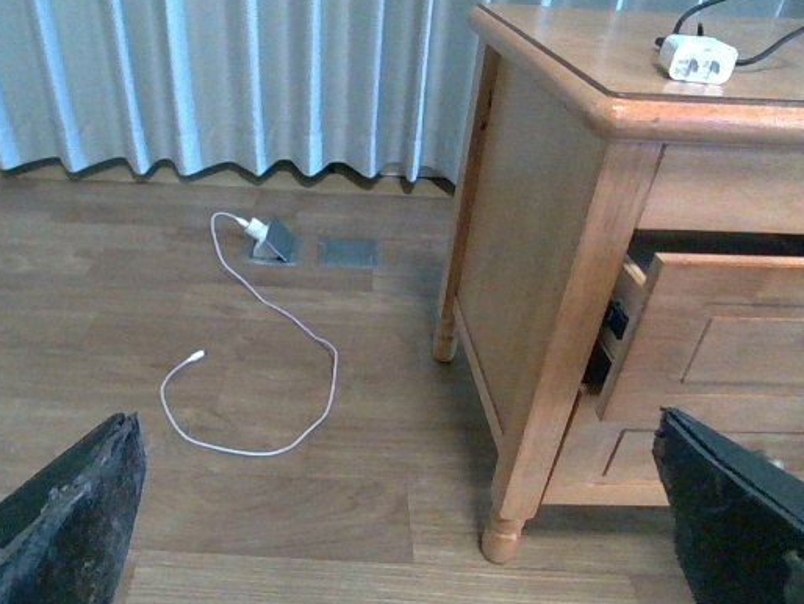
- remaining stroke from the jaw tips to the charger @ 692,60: 36.4 cm.
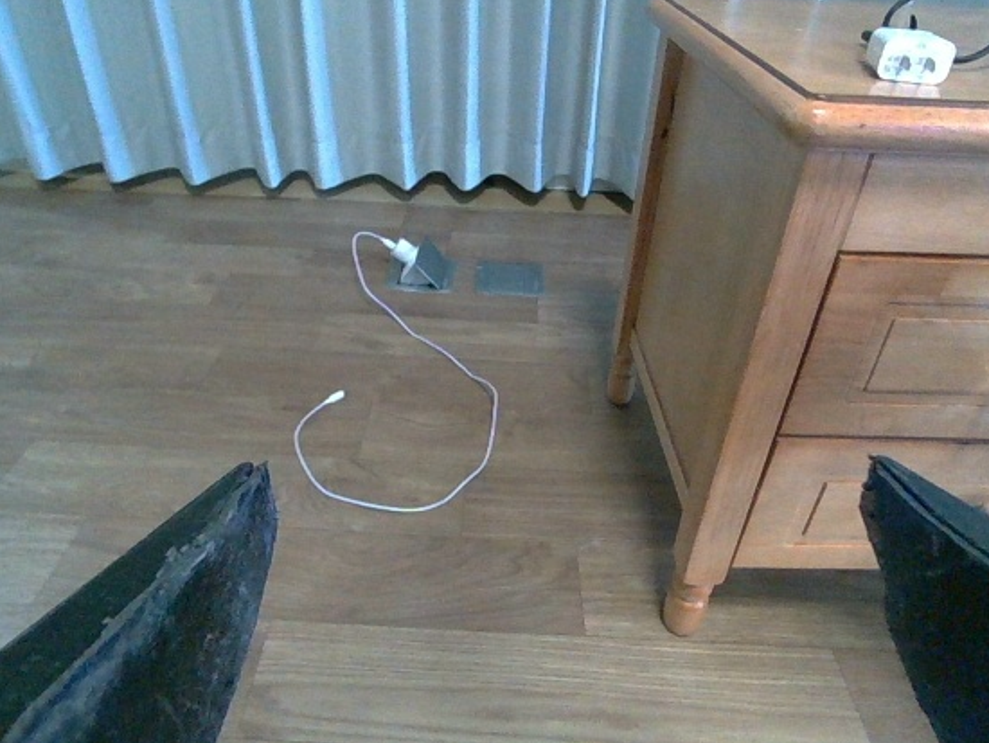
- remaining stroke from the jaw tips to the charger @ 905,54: 36.4 cm.
